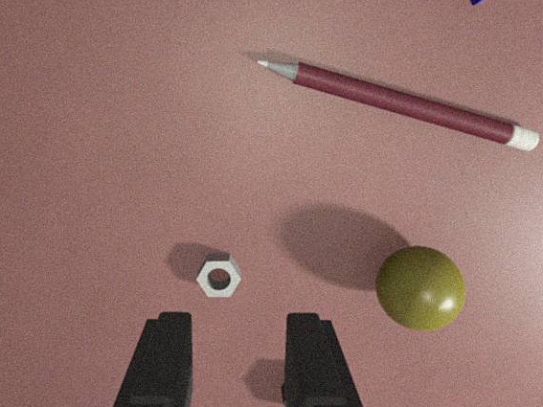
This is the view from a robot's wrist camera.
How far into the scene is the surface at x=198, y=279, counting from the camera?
0.222m
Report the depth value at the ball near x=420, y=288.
0.201m
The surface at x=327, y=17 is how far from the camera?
0.201m
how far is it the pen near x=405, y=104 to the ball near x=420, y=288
0.082m
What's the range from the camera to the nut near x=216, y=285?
0.229m
